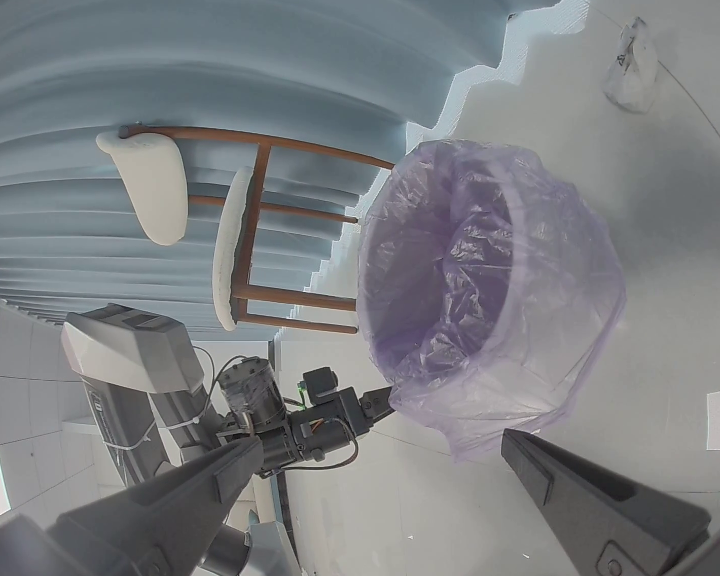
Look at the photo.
> Camera-to-spot at [182, 366] range?
226 millimeters
> Determine whether the spot at [389, 344] or the spot at [318, 482] is closer to the camera.
The spot at [389, 344]
> Does the camera see the spot at [344, 477] at a greater distance than the spot at [505, 501]? (Y/N)
Y
> Can you measure the spot at [384, 513] to the spot at [344, 477]?
387 millimeters
> Let me know the depth of the spot at [384, 513].
668 millimeters
> Q: distance between the spot at [204, 327] and the spot at [505, 501]?
2882 millimeters
> Measure the straight-line distance from the spot at [389, 344] to the spot at [318, 482].
1645 millimeters
> what is distance of the spot at [204, 327] to the camera
2514 millimeters
